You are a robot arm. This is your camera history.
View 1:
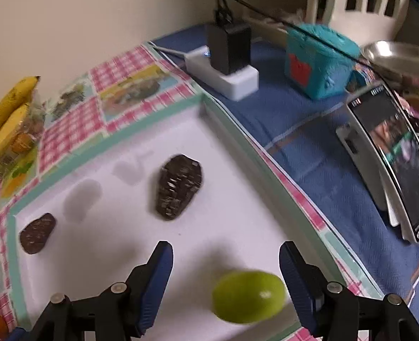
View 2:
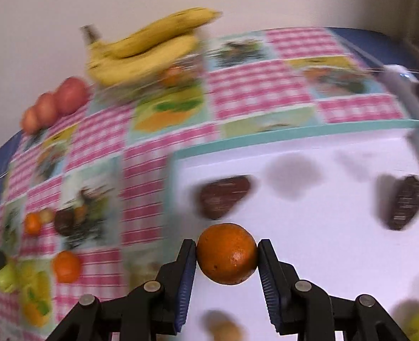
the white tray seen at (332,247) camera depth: 15.6cm
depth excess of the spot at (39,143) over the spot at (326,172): 19.1cm
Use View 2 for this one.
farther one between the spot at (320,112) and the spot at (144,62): the spot at (144,62)
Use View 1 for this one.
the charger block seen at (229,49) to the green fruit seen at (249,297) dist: 24.2cm
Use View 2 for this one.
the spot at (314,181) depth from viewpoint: 19.0cm
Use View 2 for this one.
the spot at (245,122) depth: 24.2cm
